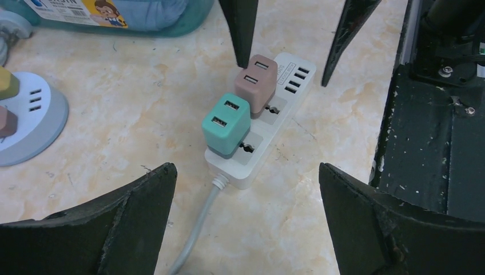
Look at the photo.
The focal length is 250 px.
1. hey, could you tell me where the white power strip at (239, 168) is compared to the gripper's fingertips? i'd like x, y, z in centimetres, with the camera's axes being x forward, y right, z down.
(7.6, -0.6, 0.9)
